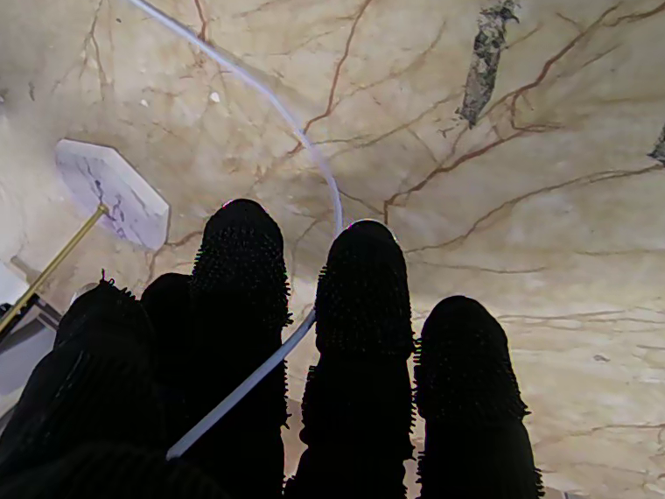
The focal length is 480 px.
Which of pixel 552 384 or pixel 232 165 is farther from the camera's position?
pixel 552 384

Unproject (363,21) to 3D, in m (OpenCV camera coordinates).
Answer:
(0.009, -0.075, 0.170)

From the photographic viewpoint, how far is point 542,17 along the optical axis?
5.95 inches

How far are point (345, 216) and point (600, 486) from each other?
26.3cm

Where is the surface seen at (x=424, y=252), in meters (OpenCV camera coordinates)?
(0.042, 0.002, 0.245)

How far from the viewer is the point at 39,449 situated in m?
0.055

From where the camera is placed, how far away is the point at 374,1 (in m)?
0.163

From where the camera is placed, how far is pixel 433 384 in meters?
0.107

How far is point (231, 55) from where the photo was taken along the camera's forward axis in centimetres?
20.0

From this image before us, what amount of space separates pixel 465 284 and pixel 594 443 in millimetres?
146

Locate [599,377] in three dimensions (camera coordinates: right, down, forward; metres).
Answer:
(0.127, 0.064, 0.262)

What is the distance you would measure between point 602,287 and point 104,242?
0.374 meters

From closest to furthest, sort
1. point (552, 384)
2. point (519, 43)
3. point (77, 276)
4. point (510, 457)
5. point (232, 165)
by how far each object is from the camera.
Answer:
1. point (510, 457)
2. point (519, 43)
3. point (232, 165)
4. point (552, 384)
5. point (77, 276)

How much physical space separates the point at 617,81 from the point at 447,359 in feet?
0.334

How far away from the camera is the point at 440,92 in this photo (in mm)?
179

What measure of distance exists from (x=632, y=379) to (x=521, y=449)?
0.181 meters

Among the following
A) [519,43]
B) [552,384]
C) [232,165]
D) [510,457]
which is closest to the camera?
[510,457]

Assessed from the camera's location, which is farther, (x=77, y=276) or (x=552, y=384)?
(x=77, y=276)

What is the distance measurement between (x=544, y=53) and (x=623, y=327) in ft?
0.426

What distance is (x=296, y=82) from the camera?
0.198m

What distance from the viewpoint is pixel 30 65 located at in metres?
0.259

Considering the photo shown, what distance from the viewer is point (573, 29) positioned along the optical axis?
0.151m
